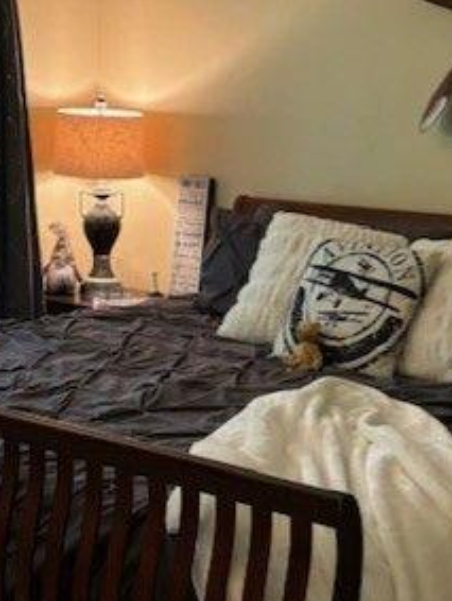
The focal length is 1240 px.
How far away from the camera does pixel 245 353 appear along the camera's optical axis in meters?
3.44

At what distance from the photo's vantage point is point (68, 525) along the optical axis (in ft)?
6.82

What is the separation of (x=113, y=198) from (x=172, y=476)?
3.09m

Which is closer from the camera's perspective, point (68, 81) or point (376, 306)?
point (376, 306)

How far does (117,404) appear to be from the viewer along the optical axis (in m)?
2.76

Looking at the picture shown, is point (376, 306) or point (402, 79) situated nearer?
point (376, 306)

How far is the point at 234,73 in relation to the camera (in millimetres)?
4512

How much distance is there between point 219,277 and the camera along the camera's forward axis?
400cm

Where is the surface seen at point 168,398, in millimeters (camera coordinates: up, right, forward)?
(-223, -131, 2837)

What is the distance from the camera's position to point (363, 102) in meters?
4.16

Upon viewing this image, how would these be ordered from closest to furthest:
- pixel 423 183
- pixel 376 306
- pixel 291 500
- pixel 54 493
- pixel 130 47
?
pixel 291 500, pixel 54 493, pixel 376 306, pixel 423 183, pixel 130 47

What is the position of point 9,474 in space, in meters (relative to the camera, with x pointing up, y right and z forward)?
(-0.30, -0.37, 2.15)

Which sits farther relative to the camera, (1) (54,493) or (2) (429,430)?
(2) (429,430)

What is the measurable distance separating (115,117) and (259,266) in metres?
1.06

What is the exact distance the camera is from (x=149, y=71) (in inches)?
188

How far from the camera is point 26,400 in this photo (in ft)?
9.11

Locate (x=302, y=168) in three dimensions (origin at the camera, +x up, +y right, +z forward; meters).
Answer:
(0.46, 0.27, 4.35)

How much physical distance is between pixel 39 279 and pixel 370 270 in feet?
5.01

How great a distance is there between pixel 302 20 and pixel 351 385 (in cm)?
192

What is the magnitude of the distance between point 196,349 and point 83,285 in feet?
4.27

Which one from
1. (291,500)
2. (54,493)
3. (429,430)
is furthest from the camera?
(429,430)

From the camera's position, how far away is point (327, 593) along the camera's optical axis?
1.82 meters

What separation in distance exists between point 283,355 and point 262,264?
494mm
